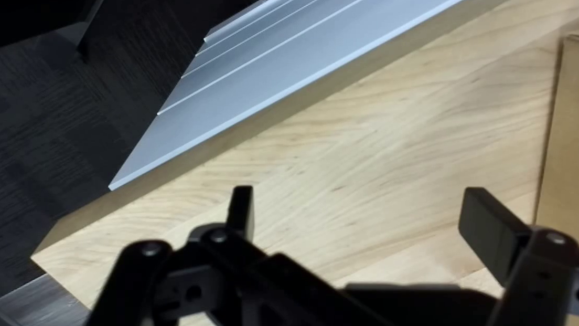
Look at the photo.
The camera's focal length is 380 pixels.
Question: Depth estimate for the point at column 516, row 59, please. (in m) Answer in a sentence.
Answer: The camera sees the point at column 516, row 59 at a depth of 0.187 metres.

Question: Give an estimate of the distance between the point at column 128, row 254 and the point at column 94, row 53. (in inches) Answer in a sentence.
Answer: Between the point at column 128, row 254 and the point at column 94, row 53, the distance is 41.9 inches.

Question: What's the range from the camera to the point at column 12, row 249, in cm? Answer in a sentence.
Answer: From the viewpoint of this photo, the point at column 12, row 249 is 124.1 centimetres away.

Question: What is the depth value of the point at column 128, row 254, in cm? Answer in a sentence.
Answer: The range from the camera to the point at column 128, row 254 is 10.4 centimetres.

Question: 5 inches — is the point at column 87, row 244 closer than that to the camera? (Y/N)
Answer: N.

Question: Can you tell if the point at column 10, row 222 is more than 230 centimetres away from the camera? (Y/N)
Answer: N.

